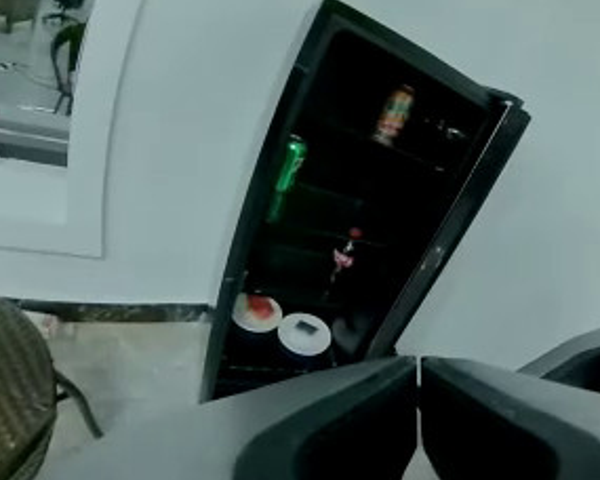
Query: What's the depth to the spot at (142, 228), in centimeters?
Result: 87.1 centimeters
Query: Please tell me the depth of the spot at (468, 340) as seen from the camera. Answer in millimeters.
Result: 875 millimeters
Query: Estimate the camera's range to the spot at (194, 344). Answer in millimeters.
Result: 1058 millimeters
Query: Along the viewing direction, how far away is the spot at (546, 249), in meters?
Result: 0.660 meters
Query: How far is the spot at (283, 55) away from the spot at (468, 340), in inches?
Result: 37.7 inches
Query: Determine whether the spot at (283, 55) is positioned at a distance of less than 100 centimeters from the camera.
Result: yes
